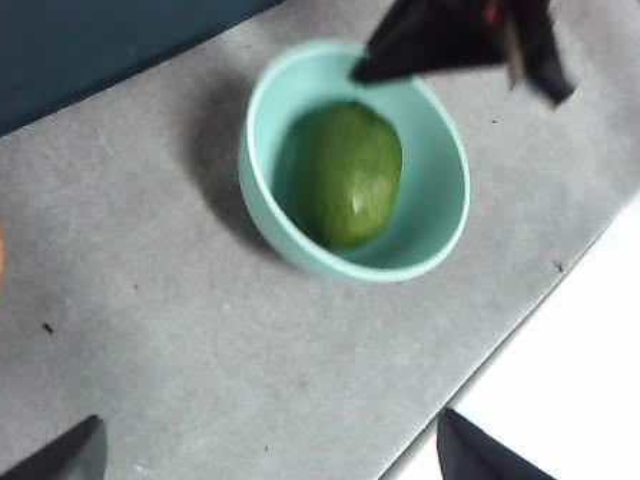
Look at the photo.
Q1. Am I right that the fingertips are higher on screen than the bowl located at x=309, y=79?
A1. no

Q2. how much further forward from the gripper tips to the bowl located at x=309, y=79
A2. 23.4 cm

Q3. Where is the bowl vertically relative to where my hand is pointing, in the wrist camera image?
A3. up by 4.9 cm

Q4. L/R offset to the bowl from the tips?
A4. right by 1.7 cm

